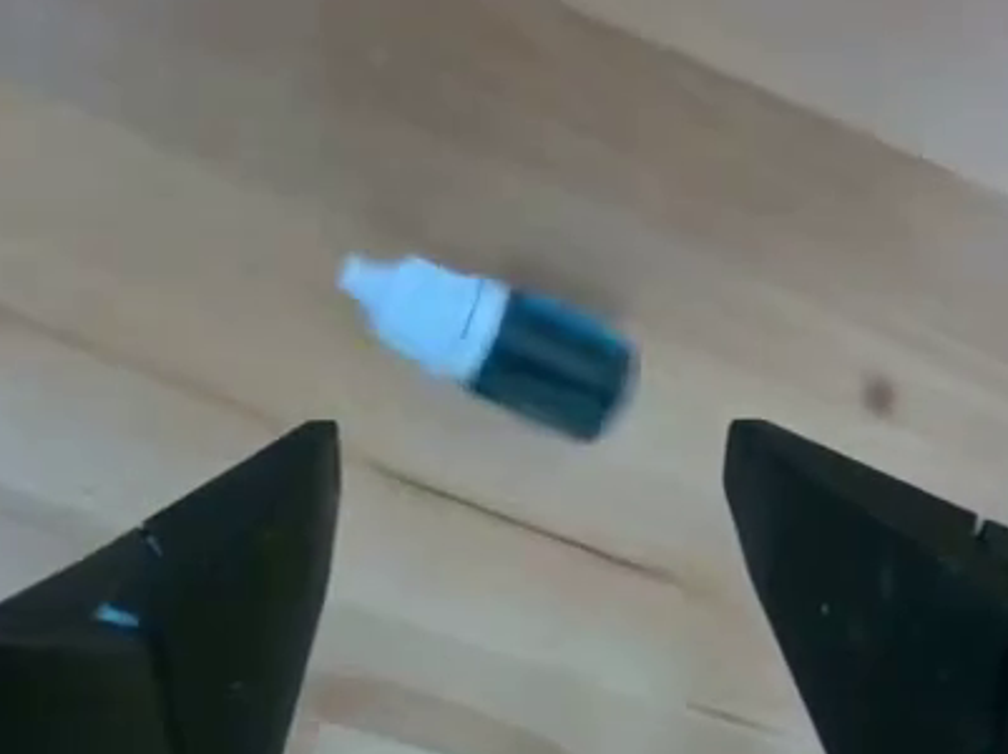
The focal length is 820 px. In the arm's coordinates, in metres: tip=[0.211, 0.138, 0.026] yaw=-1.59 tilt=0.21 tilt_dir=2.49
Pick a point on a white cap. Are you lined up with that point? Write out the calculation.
White cap: pixel (426, 315)
Where the gripper would land: (565, 356)
Offset right in the picture ≈ -0.024 m
Offset up in the picture ≈ 0.005 m
Picture right, in the arm's axes = (cos(yaw), sin(yaw)) = (cos(-1.59), sin(-1.59)) = (-0.019, -1.000)
Picture up, in the arm's axes = (-sin(yaw), cos(yaw)) = (1.000, -0.019)
Move = offset right × picture right + offset up × picture up = -0.024 × (-0.019, -1.000) + 0.005 × (1.000, -0.019) = (0.005, 0.024) m
New position = tip + move = (0.211, 0.138) + (0.005, 0.024) = (0.216, 0.162) m
Length of the move = √(0.005² + 0.024²) = 0.025 m
Lined up (within 0.02 m)? 0.025 ≥ 0.02, so no
